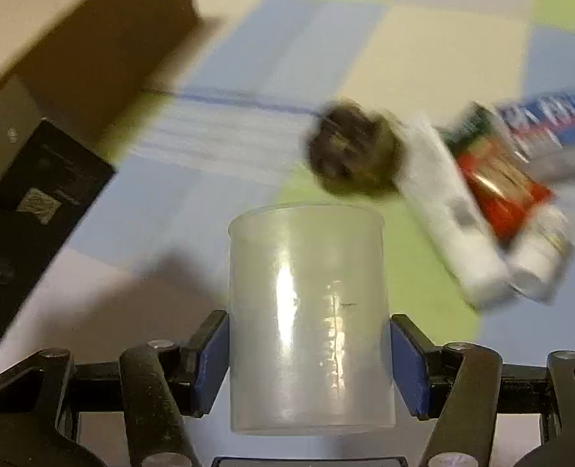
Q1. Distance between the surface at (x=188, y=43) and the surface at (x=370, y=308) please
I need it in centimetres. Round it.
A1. 43 cm

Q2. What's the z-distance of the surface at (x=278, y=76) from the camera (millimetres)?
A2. 417 mm

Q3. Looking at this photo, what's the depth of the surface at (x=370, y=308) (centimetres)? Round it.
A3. 13 cm

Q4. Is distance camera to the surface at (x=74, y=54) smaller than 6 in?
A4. no

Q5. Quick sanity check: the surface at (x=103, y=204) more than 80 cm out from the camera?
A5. no

